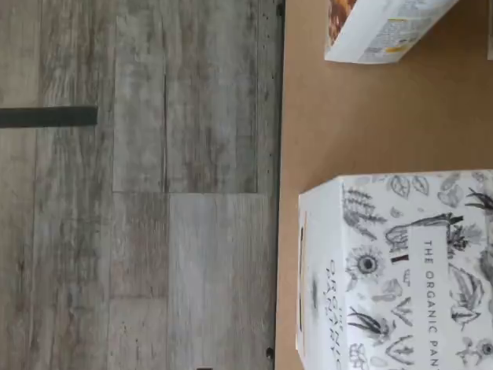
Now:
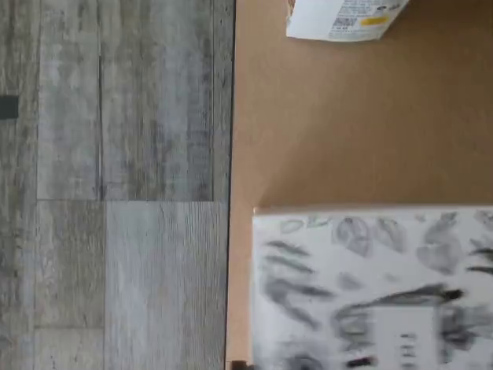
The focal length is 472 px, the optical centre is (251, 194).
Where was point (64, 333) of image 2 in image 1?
[134, 302]
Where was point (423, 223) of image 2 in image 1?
[441, 178]
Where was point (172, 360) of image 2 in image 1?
[223, 325]
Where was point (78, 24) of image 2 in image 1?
[146, 48]
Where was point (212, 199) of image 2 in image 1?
[256, 191]
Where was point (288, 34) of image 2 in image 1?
[326, 58]
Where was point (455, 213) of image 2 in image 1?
[460, 173]
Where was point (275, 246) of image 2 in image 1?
[352, 193]
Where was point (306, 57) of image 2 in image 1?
[339, 76]
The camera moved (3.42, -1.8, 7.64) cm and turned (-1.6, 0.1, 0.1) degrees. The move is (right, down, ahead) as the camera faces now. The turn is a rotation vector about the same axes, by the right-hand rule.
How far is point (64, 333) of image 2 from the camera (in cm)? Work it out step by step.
Same point in image 1: (134, 302)
Lens distortion: small
With the camera's turn undone = (134, 302) rotated by (1.6, -0.1, -0.1) degrees = (134, 288)
Parallax in x = 134 - 64 = 70 px
Pixels from centre = 134 - 251 = -117 px
Depth = (focal length × move right - pixels from centre × move ahead) / parallax = (472 × 3.42 - (-117) × 7.64) / 70 = (1614.24 - (-893.88)) / 70 = 2508.12 / 70 = 35.8 cm
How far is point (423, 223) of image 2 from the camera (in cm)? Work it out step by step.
Same point in image 1: (441, 178)
Lens distortion: small
With the camera's turn undone = (441, 178) rotated by (1.6, -0.1, -0.1) degrees = (440, 164)
Parallax in y = 164 - 223 = -59 px
Pixels from centre = 164 - 194 = -30 px
Depth = (focal length × move down - pixels from centre × move ahead) / parallax = (472 × (-1.8) - (-30) × 7.64) / (-59) = (-849.6 - (-229.2)) / (-59) = -620.4 / (-59) = 10.5 cm
